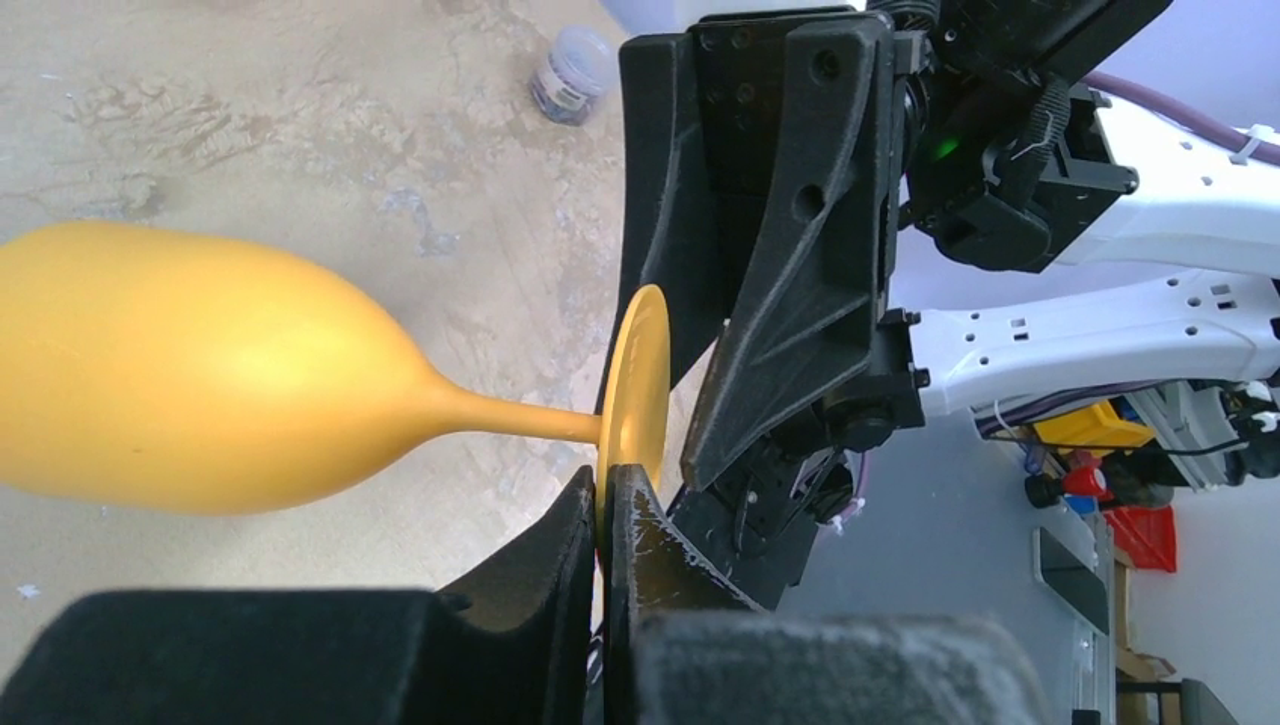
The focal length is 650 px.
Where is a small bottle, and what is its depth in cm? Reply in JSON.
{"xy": [575, 76], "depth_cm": 51.5}
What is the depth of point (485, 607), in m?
0.073
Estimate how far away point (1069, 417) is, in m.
0.793
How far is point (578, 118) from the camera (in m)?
0.552
